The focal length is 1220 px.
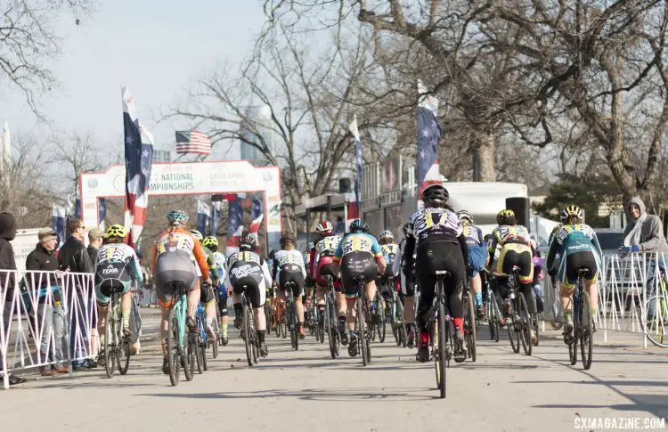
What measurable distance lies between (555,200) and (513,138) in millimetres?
30595

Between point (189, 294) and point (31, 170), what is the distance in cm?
5400

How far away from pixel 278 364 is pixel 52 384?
113 inches

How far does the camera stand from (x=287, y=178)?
6181 cm

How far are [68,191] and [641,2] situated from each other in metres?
52.6

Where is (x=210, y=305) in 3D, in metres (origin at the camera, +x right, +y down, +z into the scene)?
(-1.54, 1.11, 15.21)

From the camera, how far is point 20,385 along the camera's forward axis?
1297 centimetres

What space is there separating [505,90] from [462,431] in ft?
54.1

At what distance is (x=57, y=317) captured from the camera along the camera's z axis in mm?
14008

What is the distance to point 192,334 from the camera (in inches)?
496

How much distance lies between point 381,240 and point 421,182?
354 centimetres

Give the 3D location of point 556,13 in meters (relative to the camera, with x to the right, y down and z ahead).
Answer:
(4.20, -3.82, 23.03)

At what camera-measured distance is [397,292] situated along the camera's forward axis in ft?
57.9

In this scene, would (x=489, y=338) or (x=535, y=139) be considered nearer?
(x=489, y=338)

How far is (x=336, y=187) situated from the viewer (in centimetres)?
6062

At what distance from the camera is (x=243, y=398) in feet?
34.3

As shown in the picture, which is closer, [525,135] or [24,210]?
[525,135]

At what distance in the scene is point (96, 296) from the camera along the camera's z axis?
14281 mm

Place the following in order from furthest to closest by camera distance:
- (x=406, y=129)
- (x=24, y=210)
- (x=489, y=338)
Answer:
(x=24, y=210)
(x=406, y=129)
(x=489, y=338)

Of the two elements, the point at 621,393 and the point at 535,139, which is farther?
the point at 535,139

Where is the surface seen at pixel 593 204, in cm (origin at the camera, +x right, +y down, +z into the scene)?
(1192, -53, 5597)

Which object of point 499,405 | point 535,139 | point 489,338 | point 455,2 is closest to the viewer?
point 499,405

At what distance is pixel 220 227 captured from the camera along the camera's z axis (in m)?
75.9
